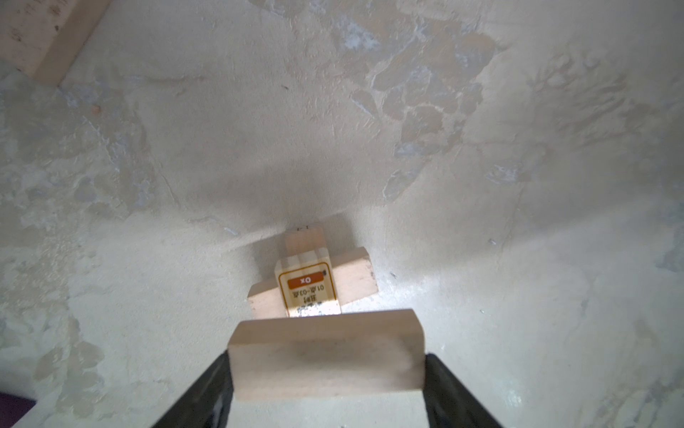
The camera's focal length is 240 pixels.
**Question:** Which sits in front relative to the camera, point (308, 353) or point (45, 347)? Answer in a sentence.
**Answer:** Of point (308, 353) and point (45, 347), the shallower in depth is point (308, 353).

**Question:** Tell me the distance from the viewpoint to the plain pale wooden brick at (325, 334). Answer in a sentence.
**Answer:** Seen from the camera, the plain pale wooden brick at (325, 334) lies at a depth of 9.2 cm.

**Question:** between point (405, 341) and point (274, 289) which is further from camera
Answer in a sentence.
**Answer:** Of the pair point (405, 341) and point (274, 289), the one farther out is point (274, 289).

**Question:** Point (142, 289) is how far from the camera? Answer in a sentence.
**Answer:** The z-distance from the camera to point (142, 289) is 16.1 cm.

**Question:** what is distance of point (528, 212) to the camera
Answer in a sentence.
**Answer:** Point (528, 212) appears at a camera distance of 17.8 cm.

